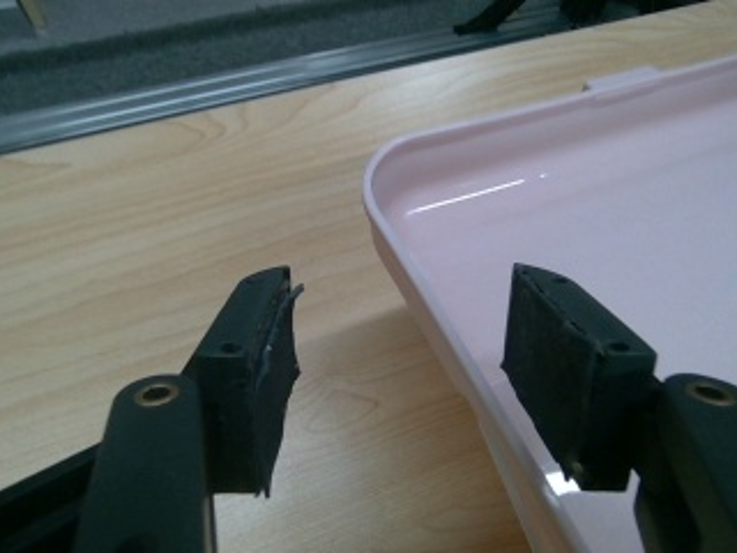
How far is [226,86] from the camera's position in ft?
3.58

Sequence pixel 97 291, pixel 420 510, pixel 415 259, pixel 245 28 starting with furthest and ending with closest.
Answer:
pixel 245 28 → pixel 97 291 → pixel 420 510 → pixel 415 259

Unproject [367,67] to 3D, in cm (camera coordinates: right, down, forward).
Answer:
(-0.4, -48.8, 116.9)

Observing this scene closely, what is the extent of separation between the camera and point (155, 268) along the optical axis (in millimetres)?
232

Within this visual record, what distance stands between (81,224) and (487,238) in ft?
0.64

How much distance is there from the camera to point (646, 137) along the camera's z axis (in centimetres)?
18.6

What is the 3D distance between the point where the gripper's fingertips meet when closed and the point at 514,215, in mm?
70

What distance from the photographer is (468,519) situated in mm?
196

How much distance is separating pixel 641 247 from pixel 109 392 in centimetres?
20.7

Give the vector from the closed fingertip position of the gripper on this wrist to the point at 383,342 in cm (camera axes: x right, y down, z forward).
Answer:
(0.1, 2.2, 11.3)

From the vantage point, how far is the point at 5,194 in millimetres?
242

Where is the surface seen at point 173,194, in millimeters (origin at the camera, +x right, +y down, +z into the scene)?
(-100, -42, 253)

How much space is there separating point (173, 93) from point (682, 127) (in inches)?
42.69

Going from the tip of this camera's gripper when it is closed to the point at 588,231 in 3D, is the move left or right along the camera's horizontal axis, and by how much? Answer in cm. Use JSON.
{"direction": "right", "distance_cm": 6.5}

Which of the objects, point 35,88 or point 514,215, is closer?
point 514,215

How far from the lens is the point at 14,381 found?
0.20 meters

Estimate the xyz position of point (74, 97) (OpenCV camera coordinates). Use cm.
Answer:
(-63.0, -38.3, 104.3)

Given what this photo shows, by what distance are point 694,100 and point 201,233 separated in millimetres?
216

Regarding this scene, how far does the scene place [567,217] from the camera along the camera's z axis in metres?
0.17

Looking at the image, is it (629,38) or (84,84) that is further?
(84,84)

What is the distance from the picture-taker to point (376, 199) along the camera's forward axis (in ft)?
0.47

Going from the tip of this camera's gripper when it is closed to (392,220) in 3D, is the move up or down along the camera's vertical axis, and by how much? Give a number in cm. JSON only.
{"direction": "up", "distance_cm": 2.5}

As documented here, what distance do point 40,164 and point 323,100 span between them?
15.7 centimetres

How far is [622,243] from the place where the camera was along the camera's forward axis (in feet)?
0.53

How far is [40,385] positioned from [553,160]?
0.22m

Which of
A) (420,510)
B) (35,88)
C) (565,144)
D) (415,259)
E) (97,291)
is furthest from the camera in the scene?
(35,88)

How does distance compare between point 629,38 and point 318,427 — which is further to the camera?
point 629,38
